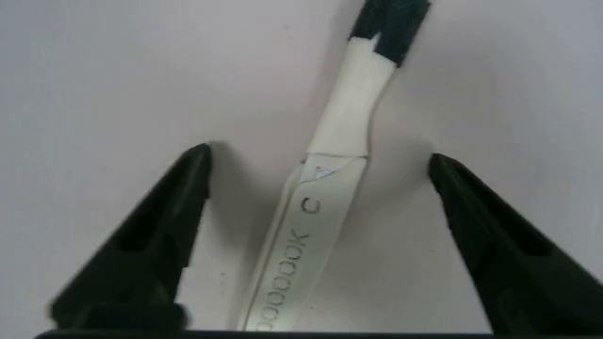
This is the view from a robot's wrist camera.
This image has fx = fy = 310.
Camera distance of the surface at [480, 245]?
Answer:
Approximately 89 mm.
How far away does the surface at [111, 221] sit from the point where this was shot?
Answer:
Depth: 133 mm.
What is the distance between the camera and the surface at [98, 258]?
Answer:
It's about 71 mm away.
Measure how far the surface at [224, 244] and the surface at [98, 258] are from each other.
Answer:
They're about 68 mm apart.
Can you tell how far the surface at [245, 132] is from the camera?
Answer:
Maybe 129 mm.
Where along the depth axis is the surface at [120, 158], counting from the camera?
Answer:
The camera is 129 mm from the surface at [120, 158].
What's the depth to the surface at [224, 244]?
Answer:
It's roughly 137 mm from the lens.
